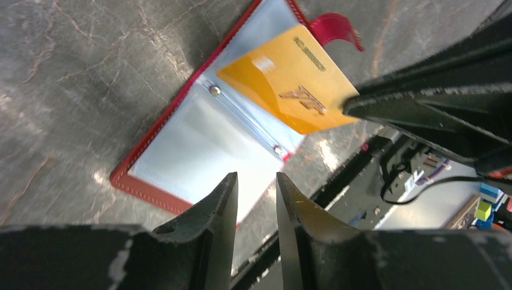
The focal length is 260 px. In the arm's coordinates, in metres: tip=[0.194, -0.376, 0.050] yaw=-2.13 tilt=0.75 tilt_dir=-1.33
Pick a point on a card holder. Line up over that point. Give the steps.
Card holder: at (215, 136)
Where the gripper would land: (228, 156)
Offset right in the picture ≈ -0.009 m
Offset up in the picture ≈ 0.017 m
Picture right, in the arm's axes = (cos(yaw), sin(yaw)) = (cos(-2.13), sin(-2.13)) = (-0.531, -0.848)
Picture up, in the arm's axes = (-sin(yaw), cos(yaw)) = (0.848, -0.531)
Move = offset right × picture right + offset up × picture up = -0.009 × (-0.531, -0.848) + 0.017 × (0.848, -0.531) = (0.019, -0.001) m
New position = tip + move = (0.194, -0.376) + (0.019, -0.001) = (0.213, -0.377) m
Length of the move = √(0.019² + (-0.001)²) = 0.019 m
Already lined up (within 0.02 m)? 0.019 < 0.02, so yes
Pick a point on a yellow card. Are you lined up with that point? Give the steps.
Yellow card: at (287, 75)
Where the gripper would land: (228, 156)
Offset right in the picture ≈ 0.018 m
Offset up in the picture ≈ 0.056 m
Picture right, in the arm's axes = (cos(yaw), sin(yaw)) = (cos(-2.13), sin(-2.13)) = (-0.531, -0.848)
Picture up, in the arm's axes = (-sin(yaw), cos(yaw)) = (0.848, -0.531)
Move = offset right × picture right + offset up × picture up = 0.018 × (-0.531, -0.848) + 0.056 × (0.848, -0.531) = (0.038, -0.045) m
New position = tip + move = (0.194, -0.376) + (0.038, -0.045) = (0.232, -0.421) m
Length of the move = √(0.038² + (-0.045)²) = 0.059 m
Lined up (within 0.02 m)? 0.059 ≥ 0.02, so no
